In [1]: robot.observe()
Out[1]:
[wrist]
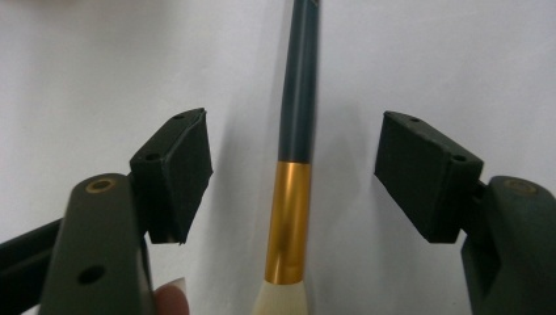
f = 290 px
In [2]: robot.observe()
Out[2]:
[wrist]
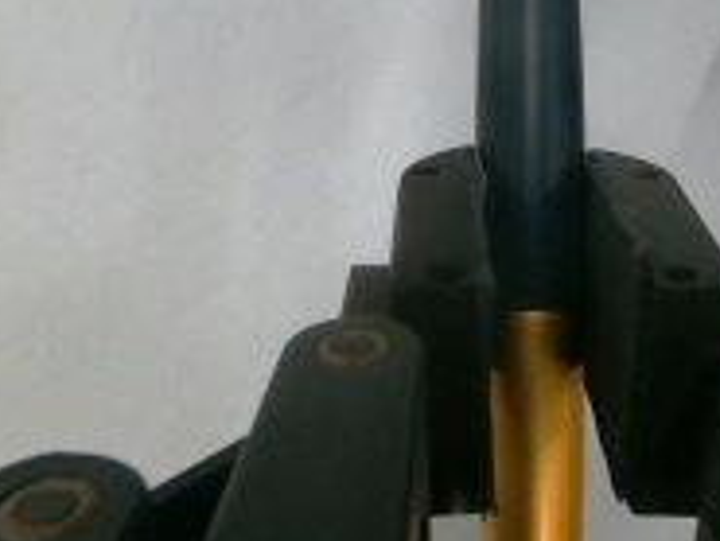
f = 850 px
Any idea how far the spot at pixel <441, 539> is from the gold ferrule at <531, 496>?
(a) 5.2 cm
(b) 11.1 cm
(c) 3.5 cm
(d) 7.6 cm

d

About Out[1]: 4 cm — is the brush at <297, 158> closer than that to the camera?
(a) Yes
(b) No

b

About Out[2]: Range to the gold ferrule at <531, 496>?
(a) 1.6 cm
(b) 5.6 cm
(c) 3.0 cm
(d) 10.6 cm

d

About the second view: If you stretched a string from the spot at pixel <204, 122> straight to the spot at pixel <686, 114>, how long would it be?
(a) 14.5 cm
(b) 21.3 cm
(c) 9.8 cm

c

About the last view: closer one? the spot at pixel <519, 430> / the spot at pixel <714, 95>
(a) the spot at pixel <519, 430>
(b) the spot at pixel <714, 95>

a

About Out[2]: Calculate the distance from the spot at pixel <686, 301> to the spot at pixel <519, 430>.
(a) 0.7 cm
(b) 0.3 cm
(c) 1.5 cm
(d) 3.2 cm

d

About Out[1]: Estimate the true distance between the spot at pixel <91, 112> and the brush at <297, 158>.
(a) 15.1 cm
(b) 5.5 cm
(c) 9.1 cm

c

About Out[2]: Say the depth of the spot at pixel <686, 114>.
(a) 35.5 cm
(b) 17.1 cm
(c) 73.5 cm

b

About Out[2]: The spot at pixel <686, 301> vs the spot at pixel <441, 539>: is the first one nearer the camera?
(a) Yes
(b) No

a

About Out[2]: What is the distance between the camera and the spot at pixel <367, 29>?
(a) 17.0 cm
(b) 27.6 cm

a

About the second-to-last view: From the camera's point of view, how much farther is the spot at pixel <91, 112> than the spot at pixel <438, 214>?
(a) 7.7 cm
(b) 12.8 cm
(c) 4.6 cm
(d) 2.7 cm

c

